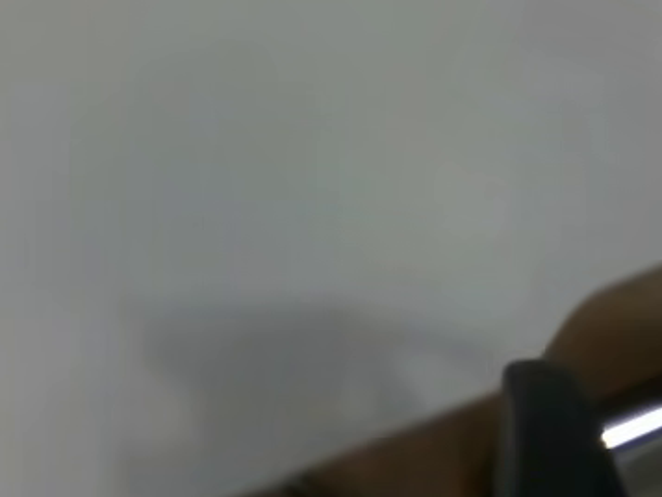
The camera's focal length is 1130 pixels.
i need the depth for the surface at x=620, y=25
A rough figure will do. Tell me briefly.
54 centimeters.
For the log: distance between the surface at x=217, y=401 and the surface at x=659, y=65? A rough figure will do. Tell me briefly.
Somewhere around 26 centimeters.
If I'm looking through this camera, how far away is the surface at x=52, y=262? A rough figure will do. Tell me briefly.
54 centimeters, roughly.
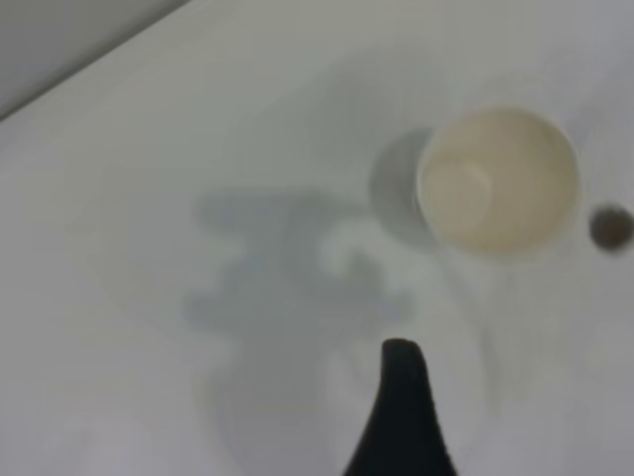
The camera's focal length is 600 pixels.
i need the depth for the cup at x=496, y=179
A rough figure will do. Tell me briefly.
45 centimeters.
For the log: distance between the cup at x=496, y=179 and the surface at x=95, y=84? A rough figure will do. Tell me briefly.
Somewhere around 31 centimeters.
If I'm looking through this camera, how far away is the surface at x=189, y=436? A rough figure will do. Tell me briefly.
46 centimeters, roughly.
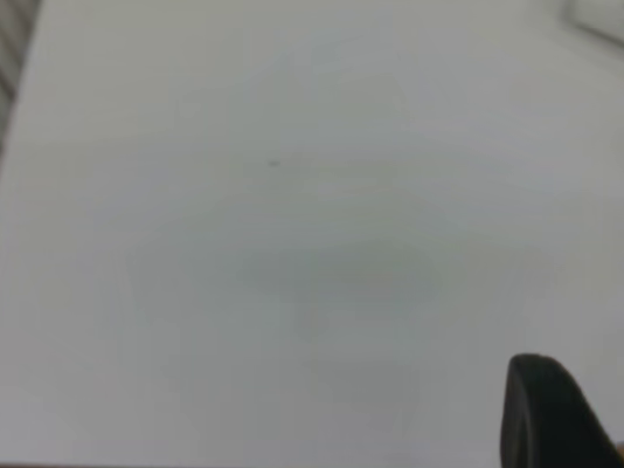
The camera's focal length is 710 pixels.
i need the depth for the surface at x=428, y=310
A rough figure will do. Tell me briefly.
50 centimeters.
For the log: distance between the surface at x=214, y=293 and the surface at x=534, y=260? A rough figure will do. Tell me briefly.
Somewhere around 23 centimeters.
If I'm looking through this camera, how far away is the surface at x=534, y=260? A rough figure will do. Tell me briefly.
51 centimeters, roughly.
